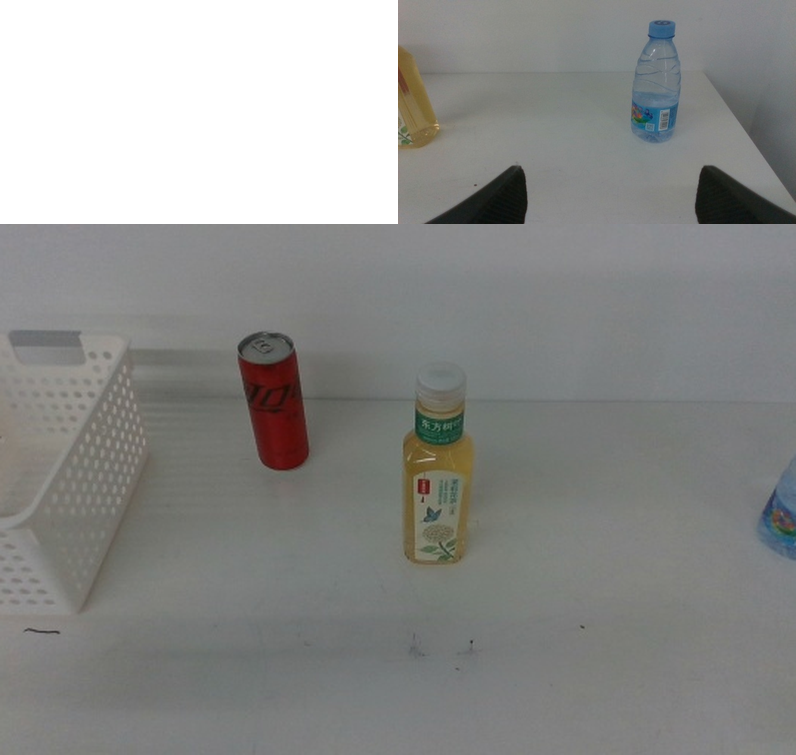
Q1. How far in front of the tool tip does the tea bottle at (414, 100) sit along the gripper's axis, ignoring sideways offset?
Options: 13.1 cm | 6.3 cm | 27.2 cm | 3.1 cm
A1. 27.2 cm

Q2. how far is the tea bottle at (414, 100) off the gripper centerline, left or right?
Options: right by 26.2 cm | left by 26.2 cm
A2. left by 26.2 cm

